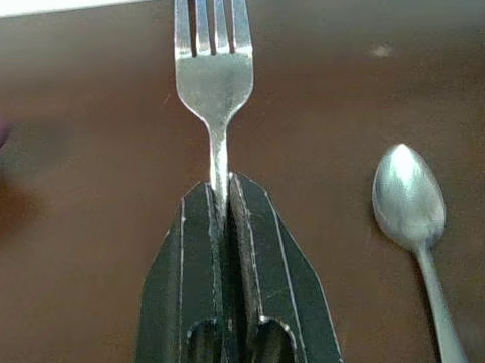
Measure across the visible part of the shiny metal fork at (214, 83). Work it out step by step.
Actual size ≈ 2.3 cm
Endpoints: (177, 83), (252, 83)
Size in the image = 252 - 177 = 75 px
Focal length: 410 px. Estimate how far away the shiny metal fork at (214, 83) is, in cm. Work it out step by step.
Distance = focal length · actual size / size in the image = 410 · 2.3 / 75 = 12.6 cm
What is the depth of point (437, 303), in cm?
21.1
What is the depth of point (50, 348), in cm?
21.7
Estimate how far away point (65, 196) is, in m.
0.306
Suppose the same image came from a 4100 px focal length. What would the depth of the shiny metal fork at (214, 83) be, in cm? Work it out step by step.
Distance = focal length · actual size / size in the image = 4100 · 2.3 / 75 = 125.7 cm
